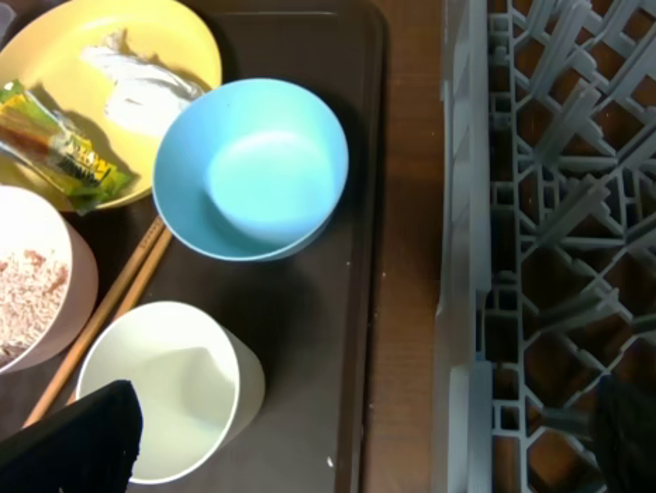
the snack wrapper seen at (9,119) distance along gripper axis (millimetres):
262
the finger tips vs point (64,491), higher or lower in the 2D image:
higher
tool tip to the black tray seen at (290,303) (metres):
0.20
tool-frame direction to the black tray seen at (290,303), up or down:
down
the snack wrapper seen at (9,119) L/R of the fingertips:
left
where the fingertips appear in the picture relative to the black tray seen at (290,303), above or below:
below
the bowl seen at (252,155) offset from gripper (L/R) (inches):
left 3
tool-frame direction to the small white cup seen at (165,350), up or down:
down
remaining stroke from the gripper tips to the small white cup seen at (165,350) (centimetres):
14
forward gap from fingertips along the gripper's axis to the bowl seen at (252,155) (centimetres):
24
